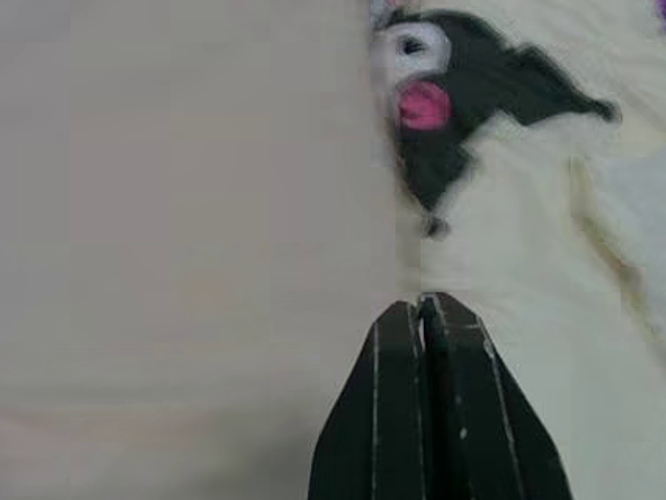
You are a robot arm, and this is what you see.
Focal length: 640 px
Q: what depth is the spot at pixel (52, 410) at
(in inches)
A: 16.3
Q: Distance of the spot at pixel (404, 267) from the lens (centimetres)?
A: 44.4
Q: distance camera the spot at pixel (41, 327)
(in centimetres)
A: 43.9
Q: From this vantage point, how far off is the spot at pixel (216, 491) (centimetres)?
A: 39.0
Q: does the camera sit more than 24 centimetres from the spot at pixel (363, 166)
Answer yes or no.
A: yes
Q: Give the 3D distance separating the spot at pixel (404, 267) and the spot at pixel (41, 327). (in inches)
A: 9.7
